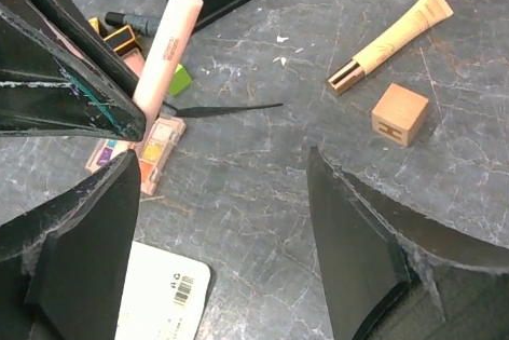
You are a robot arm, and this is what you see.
Operator: Find the true width of the tan cube at (399, 112). Reply in plain English.
Robot: Close to 3.4 cm.
Operator: Which is further into the scene, the multicolour palette or the tan cube at (399, 112)? Reply in plain English.
Robot: That's the multicolour palette.
